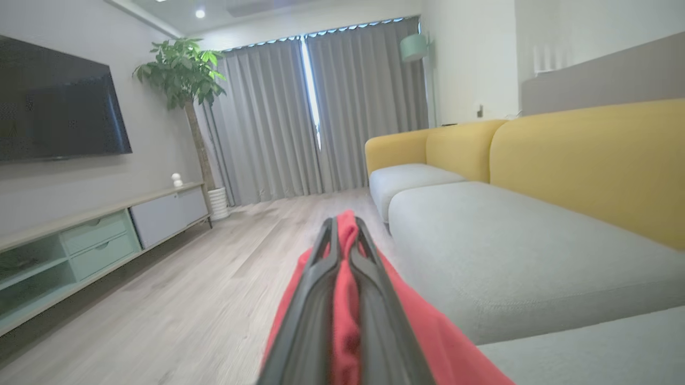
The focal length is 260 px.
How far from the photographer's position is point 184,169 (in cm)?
290.3

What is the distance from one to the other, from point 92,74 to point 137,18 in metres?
1.13

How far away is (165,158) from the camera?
2.64 meters

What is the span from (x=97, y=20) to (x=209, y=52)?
0.96m

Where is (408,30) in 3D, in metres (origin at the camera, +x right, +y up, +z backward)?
(0.822, 2.199, -3.241)

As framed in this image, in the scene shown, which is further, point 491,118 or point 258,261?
point 491,118

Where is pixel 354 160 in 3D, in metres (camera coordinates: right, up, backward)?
(0.156, 0.616, -3.602)

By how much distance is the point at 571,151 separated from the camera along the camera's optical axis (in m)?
0.92

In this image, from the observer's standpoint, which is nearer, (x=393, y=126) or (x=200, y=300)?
(x=200, y=300)

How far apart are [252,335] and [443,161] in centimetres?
188.0

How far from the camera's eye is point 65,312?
143.7 centimetres

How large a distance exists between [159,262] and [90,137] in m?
1.03

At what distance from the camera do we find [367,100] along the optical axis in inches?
134.92

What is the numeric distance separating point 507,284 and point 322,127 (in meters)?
3.26

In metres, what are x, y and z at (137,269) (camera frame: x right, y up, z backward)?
(-1.550, -0.489, -1.920)

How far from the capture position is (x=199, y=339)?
1.06 m

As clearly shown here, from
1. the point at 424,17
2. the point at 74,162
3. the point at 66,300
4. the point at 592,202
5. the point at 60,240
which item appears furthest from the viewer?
the point at 424,17

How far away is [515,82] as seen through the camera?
5.310 feet

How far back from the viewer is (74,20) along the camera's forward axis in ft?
6.03

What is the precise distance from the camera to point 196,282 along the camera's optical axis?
1570 mm

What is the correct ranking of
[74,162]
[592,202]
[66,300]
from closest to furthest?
[592,202] < [66,300] < [74,162]

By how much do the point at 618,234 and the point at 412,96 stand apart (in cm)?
312.8

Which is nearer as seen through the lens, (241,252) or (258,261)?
(258,261)
